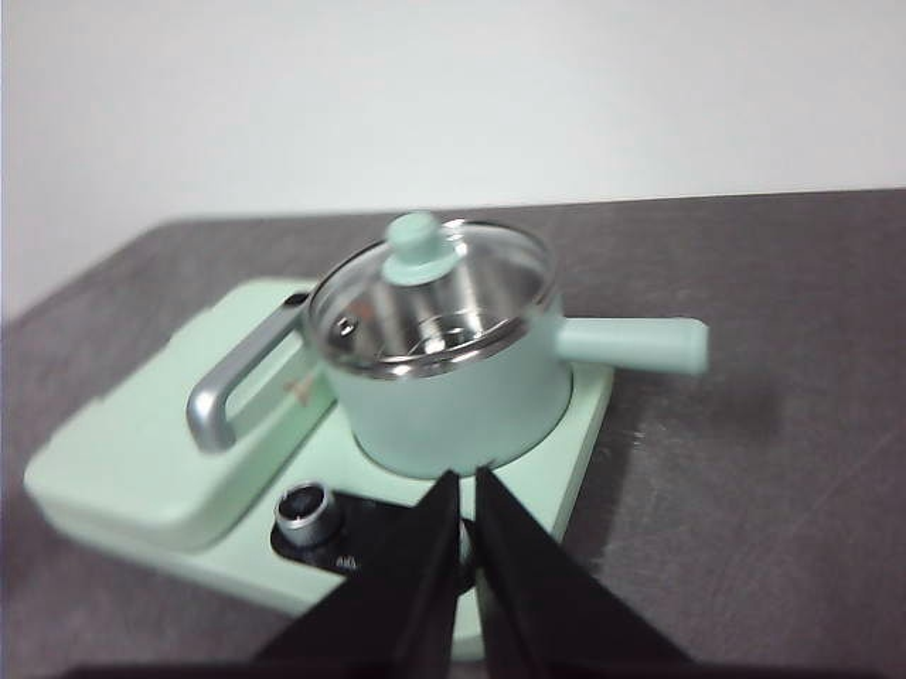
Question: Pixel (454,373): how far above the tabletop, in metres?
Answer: Roughly 0.131 metres.

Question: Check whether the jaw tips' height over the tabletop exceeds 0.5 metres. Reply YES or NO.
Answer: NO.

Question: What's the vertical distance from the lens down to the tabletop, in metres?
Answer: Roughly 0.334 metres.

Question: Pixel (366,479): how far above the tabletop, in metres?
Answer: Roughly 0.054 metres.

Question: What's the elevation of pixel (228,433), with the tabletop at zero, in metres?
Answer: Roughly 0.098 metres.

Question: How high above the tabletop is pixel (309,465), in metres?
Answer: Roughly 0.055 metres.

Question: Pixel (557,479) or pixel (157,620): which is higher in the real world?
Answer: Pixel (557,479).

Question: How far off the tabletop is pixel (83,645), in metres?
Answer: Roughly 0.000 metres.

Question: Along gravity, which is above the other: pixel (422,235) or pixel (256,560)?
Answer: Pixel (422,235).

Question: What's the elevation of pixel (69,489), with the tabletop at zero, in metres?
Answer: Roughly 0.086 metres.

